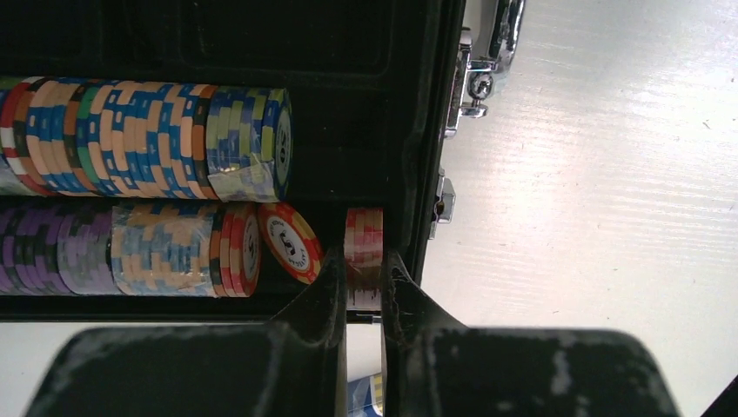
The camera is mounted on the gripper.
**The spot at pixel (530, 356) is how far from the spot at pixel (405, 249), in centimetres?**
11.2 centimetres

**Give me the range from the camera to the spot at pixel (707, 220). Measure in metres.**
0.199 metres

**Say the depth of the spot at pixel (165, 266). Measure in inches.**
5.2 inches

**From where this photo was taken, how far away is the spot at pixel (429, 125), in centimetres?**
12.5 centimetres

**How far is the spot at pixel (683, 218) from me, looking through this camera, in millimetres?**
198 millimetres

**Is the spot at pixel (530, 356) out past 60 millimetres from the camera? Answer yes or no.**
no

